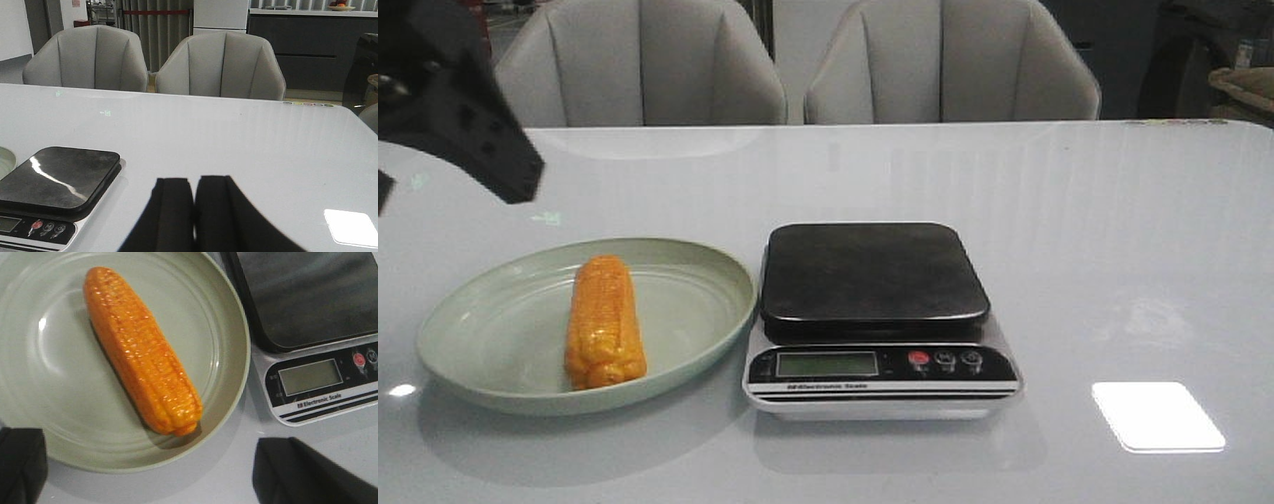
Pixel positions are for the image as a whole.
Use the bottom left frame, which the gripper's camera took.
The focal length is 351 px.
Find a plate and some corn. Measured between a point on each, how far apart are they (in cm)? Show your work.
Plate: pixel (24, 362), depth ≈ 25.3 cm
Corn: pixel (139, 352), depth ≈ 23.6 cm
Difference across the image ≈ 8.4 cm
Depth difference = 25.3 - 23.6 = 1.7 cm
Distance = sqrt(difference across the image^2 + depth difference^2) = sqrt(8.4^2 + 1.7^2) = 8.6 cm
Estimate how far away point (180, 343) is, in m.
0.288
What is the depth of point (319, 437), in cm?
29.8
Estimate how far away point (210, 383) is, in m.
0.277
